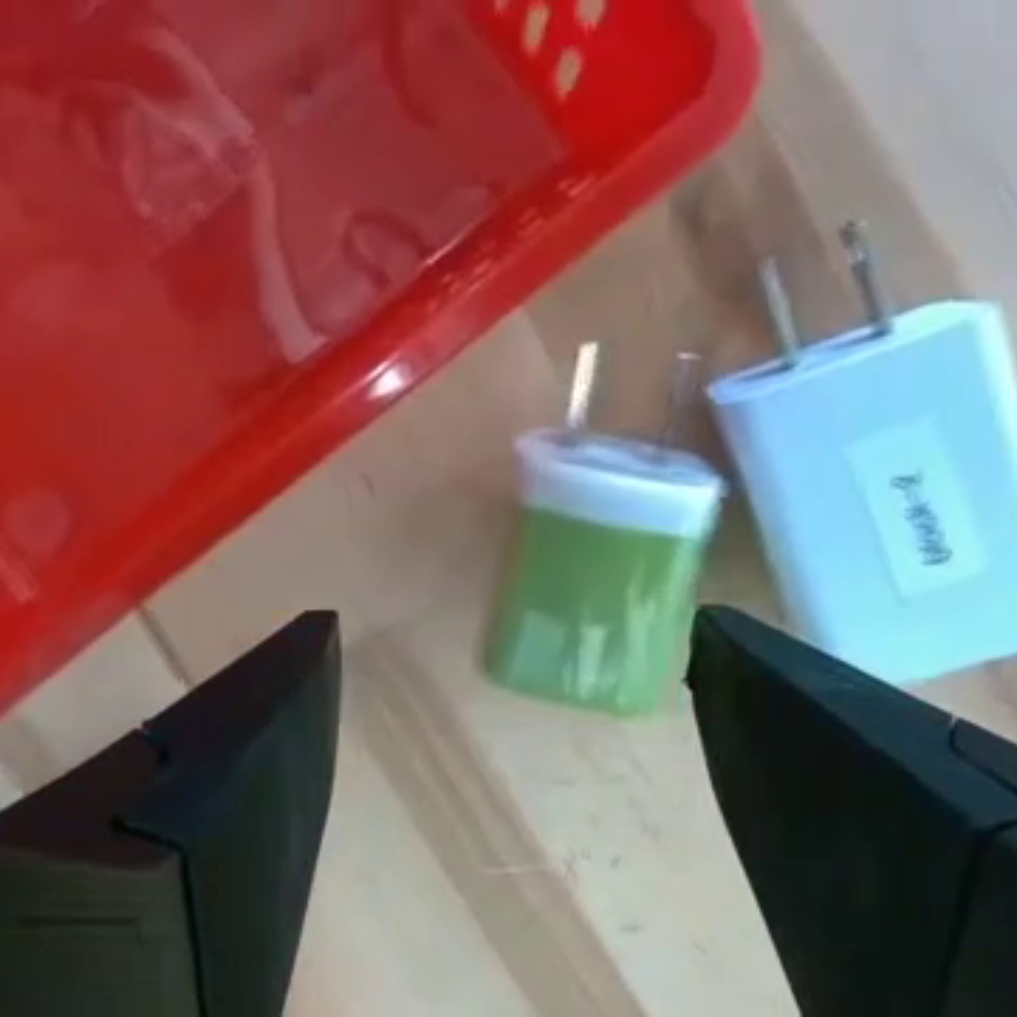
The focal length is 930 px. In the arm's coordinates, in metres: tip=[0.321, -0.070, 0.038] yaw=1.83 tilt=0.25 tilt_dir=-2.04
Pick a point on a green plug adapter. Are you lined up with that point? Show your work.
Green plug adapter: at (608, 583)
Where the gripper would land: (556, 598)
Gap right in the image: about 0.008 m
Gap up in the image: about 0.003 m
Image right, in the arm's axes = (cos(yaw), sin(yaw)) = (cos(1.83), sin(1.83)) = (-0.256, 0.967)
Image up, in the arm's axes = (-sin(yaw), cos(yaw)) = (-0.967, -0.256)
Move = gap right * image right + gap up * image up = 0.008 * (-0.256, 0.967) + 0.003 * (-0.967, -0.256) = (-0.005, 0.007) m
New position = tip + move = (0.321, -0.070) + (-0.005, 0.007) = (0.316, -0.063) m
Length of the move = sqrt((-0.005)^2 + 0.007^2) = 0.009 m
Lined up (within 0.02 m)? 0.009 < 0.02, so yes
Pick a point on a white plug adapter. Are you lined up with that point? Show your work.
White plug adapter: at (902, 490)
Where the gripper would land: (556, 598)
Gap right in the image: about 0.047 m
Gap up in the image: about 0.018 m
Image right, in the arm's axes = (cos(yaw), sin(yaw)) = (cos(1.83), sin(1.83)) = (-0.256, 0.967)
Image up, in the arm's axes = (-sin(yaw), cos(yaw)) = (-0.967, -0.256)
Move = gap right * image right + gap up * image up = 0.047 * (-0.256, 0.967) + 0.018 * (-0.967, -0.256) = (-0.029, 0.041) m
New position = tip + move = (0.321, -0.070) + (-0.029, 0.041) = (0.292, -0.029) m
Length of the move = sqrt((-0.029)^2 + 0.041^2) = 0.050 m
Lined up (within 0.02 m)? 0.050 >= 0.02, so no
